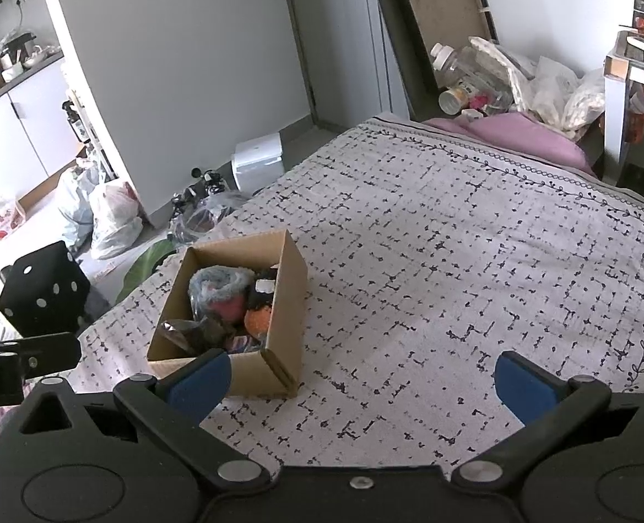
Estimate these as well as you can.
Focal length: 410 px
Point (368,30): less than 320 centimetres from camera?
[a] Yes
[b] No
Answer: a
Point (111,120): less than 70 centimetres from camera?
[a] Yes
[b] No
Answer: b
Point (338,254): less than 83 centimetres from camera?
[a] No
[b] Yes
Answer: b
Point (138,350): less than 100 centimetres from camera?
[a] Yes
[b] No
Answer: a
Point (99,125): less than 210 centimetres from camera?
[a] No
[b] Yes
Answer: b
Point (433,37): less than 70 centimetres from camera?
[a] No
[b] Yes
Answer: a
